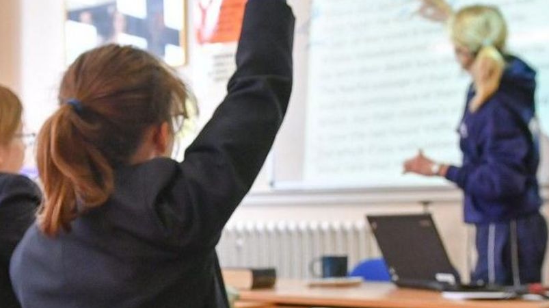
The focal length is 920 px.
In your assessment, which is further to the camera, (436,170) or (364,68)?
(364,68)

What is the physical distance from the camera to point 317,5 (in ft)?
14.7

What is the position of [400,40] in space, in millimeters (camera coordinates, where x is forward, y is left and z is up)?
(4247, -568, 515)

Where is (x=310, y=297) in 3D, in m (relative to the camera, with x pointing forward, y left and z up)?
(2.34, -0.09, -0.36)

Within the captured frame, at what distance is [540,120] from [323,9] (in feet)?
3.78

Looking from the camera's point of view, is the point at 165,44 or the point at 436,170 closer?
the point at 436,170

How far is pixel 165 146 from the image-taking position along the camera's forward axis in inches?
62.7

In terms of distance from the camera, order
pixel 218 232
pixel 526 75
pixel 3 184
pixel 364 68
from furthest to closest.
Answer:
pixel 364 68 > pixel 526 75 > pixel 3 184 > pixel 218 232

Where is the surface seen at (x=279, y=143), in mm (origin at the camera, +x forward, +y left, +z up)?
(4561, -25, 52)

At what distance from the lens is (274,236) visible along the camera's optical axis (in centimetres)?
448

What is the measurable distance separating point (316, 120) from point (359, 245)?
64 cm

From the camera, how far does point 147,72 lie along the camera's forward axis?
156cm

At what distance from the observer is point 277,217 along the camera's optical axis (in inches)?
179

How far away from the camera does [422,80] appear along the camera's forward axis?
13.7ft

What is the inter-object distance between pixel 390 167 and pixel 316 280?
58.5 inches

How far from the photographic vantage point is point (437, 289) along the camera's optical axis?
2534mm

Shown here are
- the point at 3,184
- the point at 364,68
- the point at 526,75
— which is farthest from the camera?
the point at 364,68

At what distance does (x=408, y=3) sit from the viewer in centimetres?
424

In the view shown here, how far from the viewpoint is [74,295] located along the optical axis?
4.74ft

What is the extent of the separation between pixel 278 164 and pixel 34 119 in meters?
1.63

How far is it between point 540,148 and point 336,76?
100 centimetres

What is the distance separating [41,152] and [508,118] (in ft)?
7.72

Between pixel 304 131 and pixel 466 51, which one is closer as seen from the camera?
pixel 466 51
